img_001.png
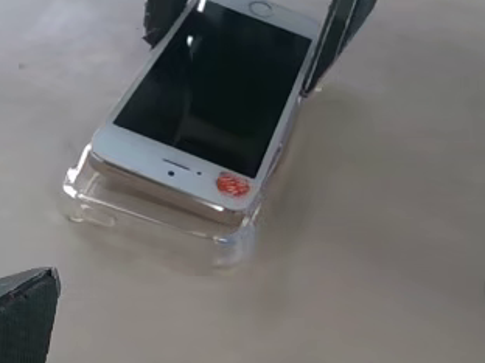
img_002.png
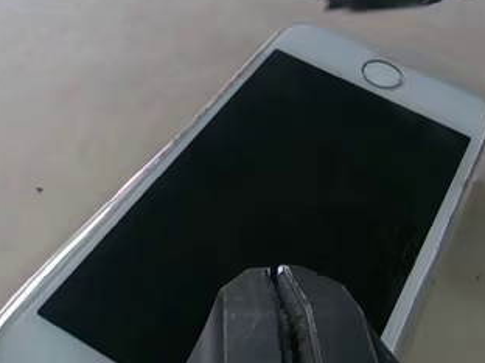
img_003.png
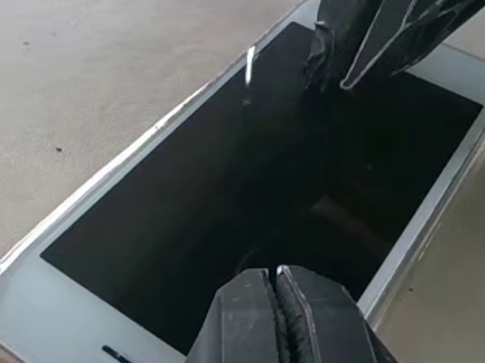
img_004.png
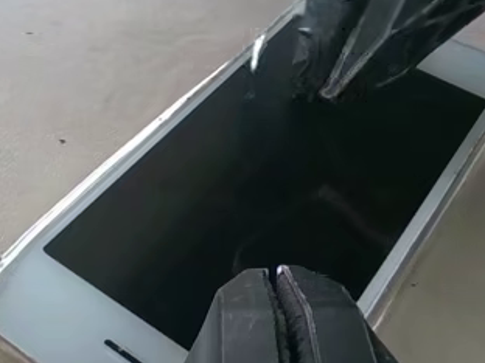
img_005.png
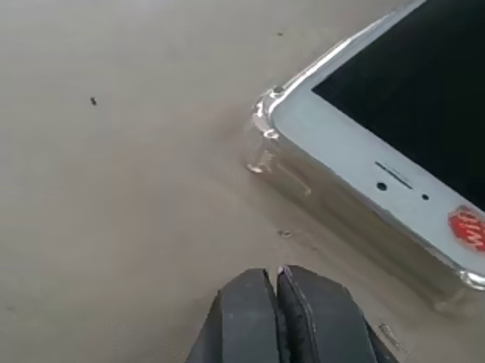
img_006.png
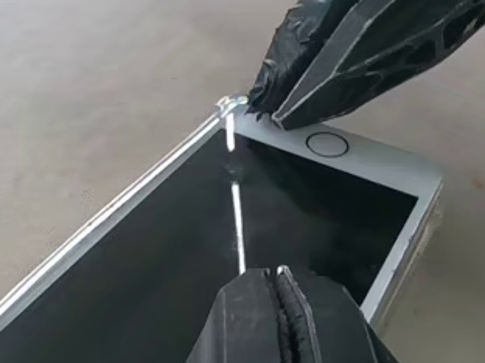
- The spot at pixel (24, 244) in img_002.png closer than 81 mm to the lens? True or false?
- false
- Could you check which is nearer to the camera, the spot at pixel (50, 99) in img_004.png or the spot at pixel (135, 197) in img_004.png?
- The spot at pixel (135, 197) in img_004.png is in front.
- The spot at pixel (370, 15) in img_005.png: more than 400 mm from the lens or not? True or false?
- false
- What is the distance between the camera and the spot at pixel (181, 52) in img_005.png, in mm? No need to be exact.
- Around 141 mm.
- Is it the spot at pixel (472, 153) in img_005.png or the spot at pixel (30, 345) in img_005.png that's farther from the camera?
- I think the spot at pixel (472, 153) in img_005.png.
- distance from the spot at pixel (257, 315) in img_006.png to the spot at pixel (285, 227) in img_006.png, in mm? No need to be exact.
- Straight line: 58 mm.
